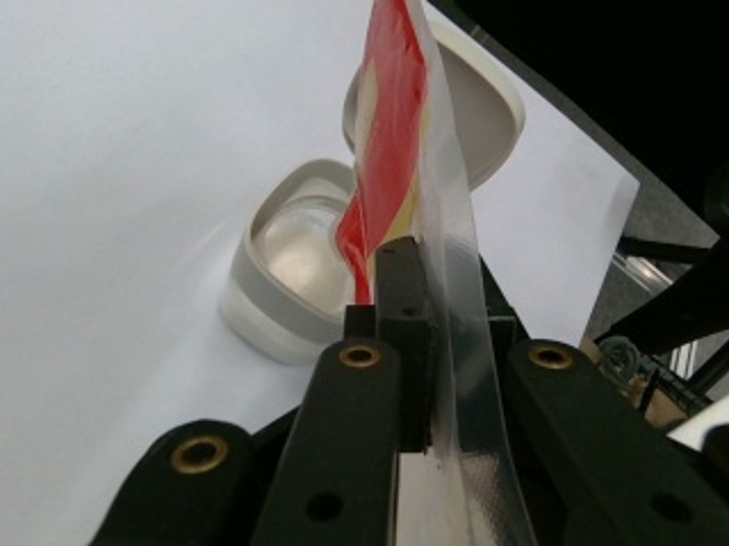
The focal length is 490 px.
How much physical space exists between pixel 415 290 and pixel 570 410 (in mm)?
36

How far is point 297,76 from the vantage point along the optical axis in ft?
1.252

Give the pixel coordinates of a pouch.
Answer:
(427,192)

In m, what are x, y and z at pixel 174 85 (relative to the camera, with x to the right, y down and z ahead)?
(-0.131, -0.130, 0.341)

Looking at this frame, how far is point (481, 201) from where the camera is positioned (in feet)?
1.334

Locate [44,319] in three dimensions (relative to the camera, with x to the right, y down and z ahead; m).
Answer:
(-0.170, 0.025, 0.263)

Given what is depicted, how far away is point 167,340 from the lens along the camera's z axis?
0.925 ft

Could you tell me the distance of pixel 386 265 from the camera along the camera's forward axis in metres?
0.100

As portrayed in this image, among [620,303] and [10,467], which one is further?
[620,303]

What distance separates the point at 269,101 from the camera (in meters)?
0.365

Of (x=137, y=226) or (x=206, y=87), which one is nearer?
(x=137, y=226)

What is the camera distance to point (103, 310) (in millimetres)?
275

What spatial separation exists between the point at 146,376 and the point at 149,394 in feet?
0.033

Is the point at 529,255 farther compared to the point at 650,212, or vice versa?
the point at 650,212

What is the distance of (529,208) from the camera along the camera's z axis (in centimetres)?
42.4

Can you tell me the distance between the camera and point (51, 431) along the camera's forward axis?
24.7 cm

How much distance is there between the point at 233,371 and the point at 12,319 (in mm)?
117

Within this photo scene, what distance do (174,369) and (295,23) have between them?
0.288m
